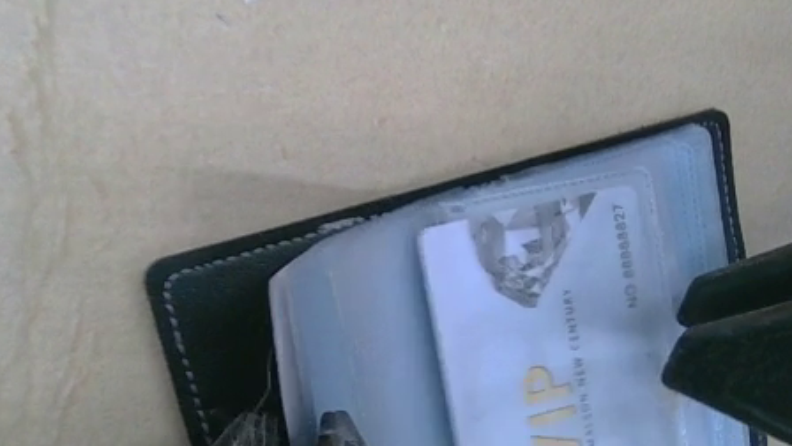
measured fingertip distance to the white VIP card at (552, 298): 78 mm.
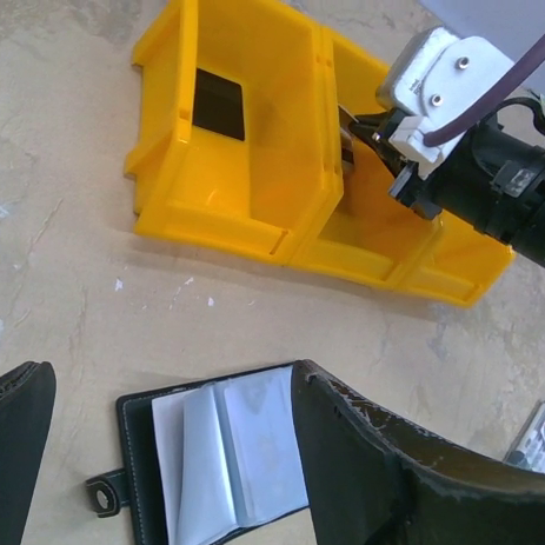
measured fingertip distance to the card holder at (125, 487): 176 mm.
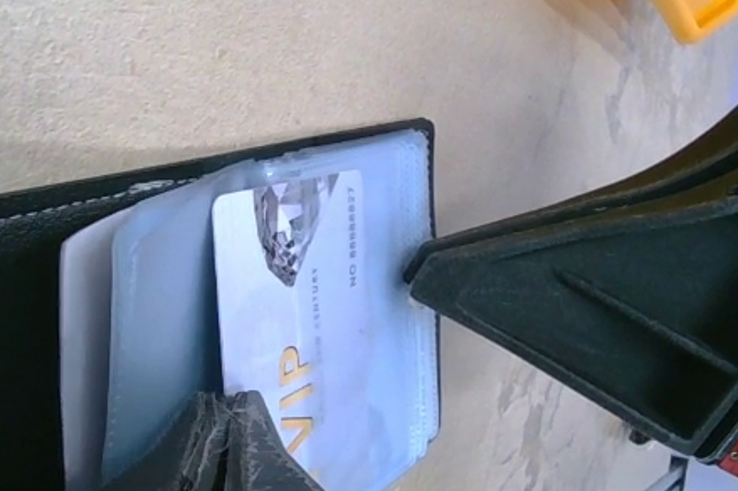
measured fingertip distance to the white VIP card at (293, 296): 31 mm.
